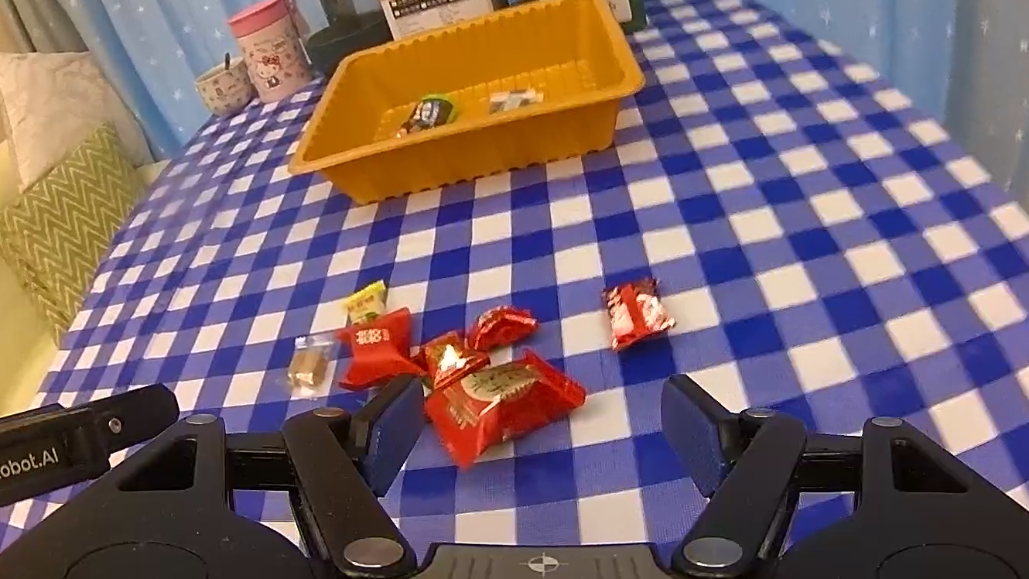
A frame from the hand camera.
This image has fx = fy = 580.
Prompt: Would the NumPy slice img[:, img.shape[1] // 2:] include the part of the green zigzag cushion at pixel <51, 237>?
Response: no

Prompt: Suppose a robot must pull the green zigzag cushion at pixel <51, 237>, not push it, so it ends up further off-centre in the image. Which side of the green zigzag cushion at pixel <51, 237> should the gripper hold, left or right?
Response: left

